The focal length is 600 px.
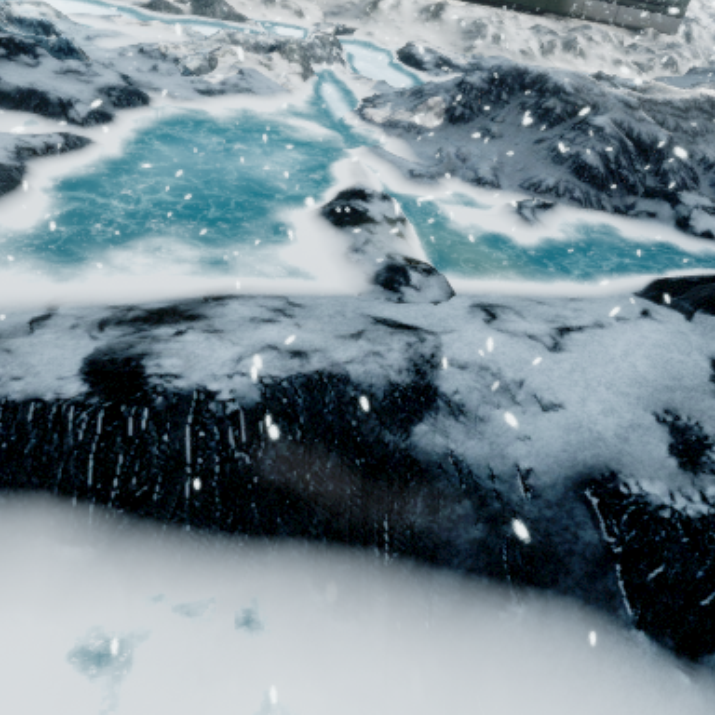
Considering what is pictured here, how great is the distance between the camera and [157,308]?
5630mm

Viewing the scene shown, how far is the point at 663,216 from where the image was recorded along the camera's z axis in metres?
9.91

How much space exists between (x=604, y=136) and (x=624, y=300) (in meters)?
4.66

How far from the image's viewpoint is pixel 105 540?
12.7ft

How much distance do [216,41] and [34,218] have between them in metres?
8.12

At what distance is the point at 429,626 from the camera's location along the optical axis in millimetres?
3709

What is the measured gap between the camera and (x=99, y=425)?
4253 millimetres

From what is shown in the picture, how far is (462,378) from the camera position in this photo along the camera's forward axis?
5118mm

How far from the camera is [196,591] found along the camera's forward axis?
3753 millimetres

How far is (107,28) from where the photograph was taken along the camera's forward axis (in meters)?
13.8

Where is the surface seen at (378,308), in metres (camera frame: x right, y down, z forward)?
(0.24, -0.51, 6.11)

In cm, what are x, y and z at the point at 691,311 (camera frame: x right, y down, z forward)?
(402, -55, 681)

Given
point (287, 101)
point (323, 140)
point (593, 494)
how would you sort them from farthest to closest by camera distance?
point (287, 101) > point (323, 140) > point (593, 494)

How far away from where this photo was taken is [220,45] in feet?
43.5

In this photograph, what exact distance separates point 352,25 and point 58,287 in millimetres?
16771

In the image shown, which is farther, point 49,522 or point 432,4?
point 432,4

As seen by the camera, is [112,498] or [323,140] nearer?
[112,498]

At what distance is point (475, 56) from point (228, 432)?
17.9m

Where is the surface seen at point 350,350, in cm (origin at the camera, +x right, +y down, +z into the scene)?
(-4, -6, 513)

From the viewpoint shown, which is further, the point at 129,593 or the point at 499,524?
the point at 499,524

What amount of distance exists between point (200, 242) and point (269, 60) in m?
7.63

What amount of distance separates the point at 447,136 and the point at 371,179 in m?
2.58

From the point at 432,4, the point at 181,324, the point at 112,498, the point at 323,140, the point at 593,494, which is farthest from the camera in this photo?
the point at 432,4
